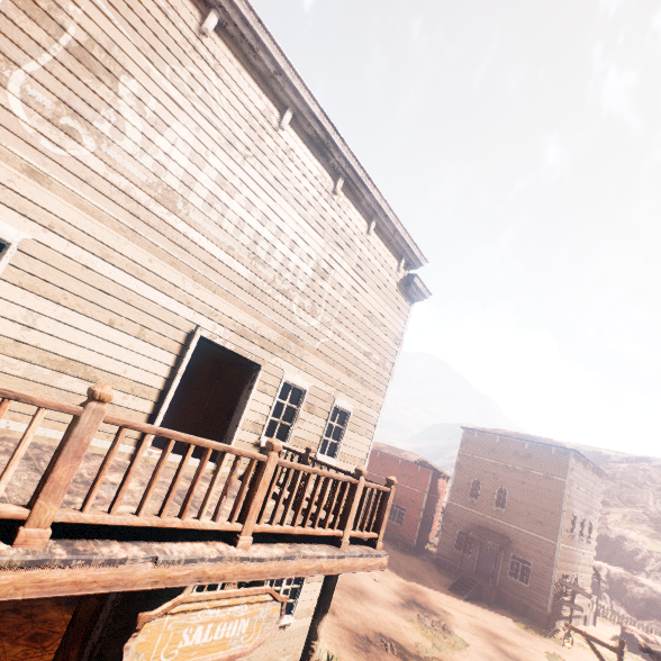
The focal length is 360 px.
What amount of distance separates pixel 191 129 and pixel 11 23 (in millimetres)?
2385

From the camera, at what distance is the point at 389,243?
11180 mm

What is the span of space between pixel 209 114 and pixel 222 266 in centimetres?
269

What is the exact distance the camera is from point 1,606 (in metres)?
7.01

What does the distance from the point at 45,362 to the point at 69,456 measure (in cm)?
319

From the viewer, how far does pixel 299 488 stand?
6944mm

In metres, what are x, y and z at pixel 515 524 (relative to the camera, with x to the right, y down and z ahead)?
(12.97, 13.64, 25.21)

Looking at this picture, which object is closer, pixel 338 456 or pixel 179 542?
pixel 179 542

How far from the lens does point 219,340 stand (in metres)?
6.73

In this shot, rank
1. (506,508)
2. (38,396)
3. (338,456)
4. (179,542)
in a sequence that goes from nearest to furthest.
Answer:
(38,396)
(179,542)
(338,456)
(506,508)

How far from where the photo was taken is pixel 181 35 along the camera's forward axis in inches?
239

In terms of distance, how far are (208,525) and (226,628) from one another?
1054mm

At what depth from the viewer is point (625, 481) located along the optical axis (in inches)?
2119

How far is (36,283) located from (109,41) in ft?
12.1

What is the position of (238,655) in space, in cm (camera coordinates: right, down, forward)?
(-92, 326, 351)

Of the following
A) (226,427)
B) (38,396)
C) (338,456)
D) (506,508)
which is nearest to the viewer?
(38,396)

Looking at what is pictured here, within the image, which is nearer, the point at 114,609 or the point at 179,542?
the point at 179,542

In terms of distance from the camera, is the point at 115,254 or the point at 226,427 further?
the point at 226,427

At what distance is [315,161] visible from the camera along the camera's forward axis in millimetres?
8567

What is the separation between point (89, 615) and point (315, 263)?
7.27m

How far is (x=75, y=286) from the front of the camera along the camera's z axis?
5.08 m

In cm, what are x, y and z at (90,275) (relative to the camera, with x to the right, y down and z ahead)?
(-351, -79, 521)

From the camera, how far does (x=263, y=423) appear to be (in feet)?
25.5
